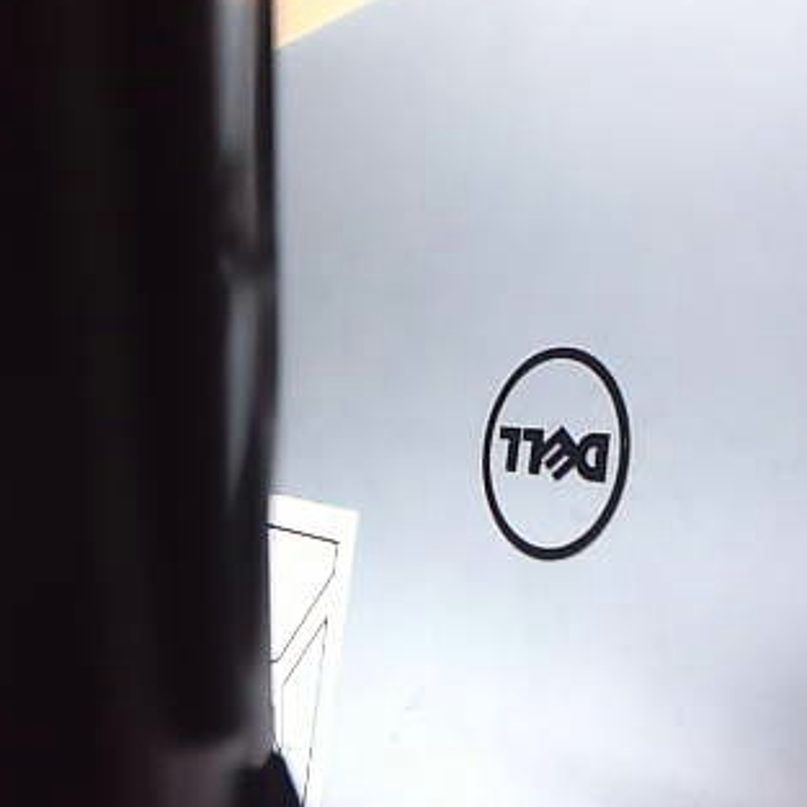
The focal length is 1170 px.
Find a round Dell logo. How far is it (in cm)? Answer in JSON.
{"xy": [555, 431], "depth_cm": 22.0}
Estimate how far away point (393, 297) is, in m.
0.277
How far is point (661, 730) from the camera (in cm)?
18.9
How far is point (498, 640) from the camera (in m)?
0.226
